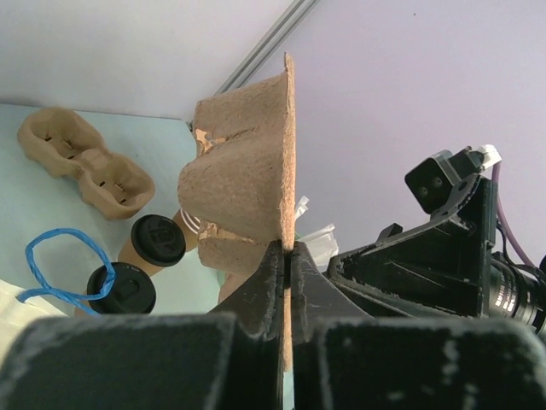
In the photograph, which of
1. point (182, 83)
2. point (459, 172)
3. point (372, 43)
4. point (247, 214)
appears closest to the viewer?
point (247, 214)

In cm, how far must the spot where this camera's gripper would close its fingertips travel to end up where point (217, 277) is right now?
62.2

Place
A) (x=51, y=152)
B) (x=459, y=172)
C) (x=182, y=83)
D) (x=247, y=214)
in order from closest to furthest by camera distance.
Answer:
(x=247, y=214)
(x=459, y=172)
(x=51, y=152)
(x=182, y=83)

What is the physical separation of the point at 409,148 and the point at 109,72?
0.597 m

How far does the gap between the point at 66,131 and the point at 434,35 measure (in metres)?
0.684

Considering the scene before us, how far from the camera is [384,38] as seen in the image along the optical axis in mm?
724

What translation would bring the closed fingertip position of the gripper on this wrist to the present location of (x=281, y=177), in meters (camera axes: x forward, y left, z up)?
(-0.031, 0.004, 0.027)

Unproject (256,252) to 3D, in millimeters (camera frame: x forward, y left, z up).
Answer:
(145, 6, -19)

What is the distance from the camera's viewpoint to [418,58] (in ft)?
2.276

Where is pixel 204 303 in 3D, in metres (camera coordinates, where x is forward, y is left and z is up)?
(0.692, 0.128, -0.184)

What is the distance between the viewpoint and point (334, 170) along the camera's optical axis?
2.692 feet

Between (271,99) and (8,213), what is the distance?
56.1 cm

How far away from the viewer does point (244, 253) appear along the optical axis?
0.490 feet

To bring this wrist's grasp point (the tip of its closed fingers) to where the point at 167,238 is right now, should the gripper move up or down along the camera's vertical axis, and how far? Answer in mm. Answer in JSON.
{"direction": "down", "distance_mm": 34}

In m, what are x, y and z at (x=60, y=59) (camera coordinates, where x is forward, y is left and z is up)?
(0.623, 0.352, 0.241)

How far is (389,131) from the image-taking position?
742 millimetres

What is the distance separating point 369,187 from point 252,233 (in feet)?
2.232

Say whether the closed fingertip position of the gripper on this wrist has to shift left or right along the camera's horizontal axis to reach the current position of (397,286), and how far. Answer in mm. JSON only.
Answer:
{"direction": "right", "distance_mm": 62}

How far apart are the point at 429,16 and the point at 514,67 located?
0.595 feet

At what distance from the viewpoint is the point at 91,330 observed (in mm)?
34

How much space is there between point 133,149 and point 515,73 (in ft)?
2.440

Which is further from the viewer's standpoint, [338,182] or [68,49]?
[338,182]

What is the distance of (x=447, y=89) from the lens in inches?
26.50

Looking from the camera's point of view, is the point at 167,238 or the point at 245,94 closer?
the point at 245,94

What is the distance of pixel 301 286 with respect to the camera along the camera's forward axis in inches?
3.76

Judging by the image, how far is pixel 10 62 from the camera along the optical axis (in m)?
0.585

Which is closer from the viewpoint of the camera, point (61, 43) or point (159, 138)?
point (61, 43)
